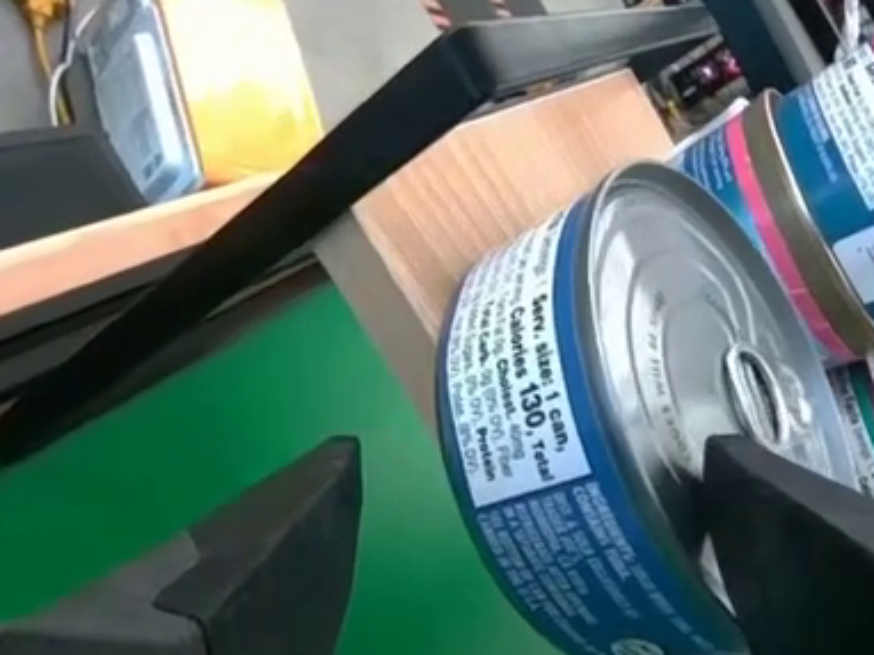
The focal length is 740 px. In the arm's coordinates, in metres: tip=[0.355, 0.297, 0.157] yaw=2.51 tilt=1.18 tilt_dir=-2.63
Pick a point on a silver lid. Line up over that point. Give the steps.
Silver lid: pixel (646, 445)
Spot straight below the gripper: (535, 466)
Offset right in the picture: about 0.002 m
Offset up in the picture: about -0.002 m
Picture right, in the arm's axes = (cos(yaw), sin(yaw)) = (cos(2.51), sin(2.51)) = (-0.807, 0.590)
Picture up, in the arm's axes = (-sin(yaw), cos(yaw)) = (-0.590, -0.807)
Move = offset right * picture right + offset up * picture up = 0.002 * (-0.807, 0.590) + (-0.002) * (-0.590, -0.807) = (0.000, 0.003) m
Target = tip + move = (0.355, 0.297) + (0.000, 0.003) = (0.355, 0.300) m
Distance to move = sqrt(0.000^2 + 0.003^2) = 0.003 m
Lined up already (within 0.02 m)? 0.003 < 0.02, so yes
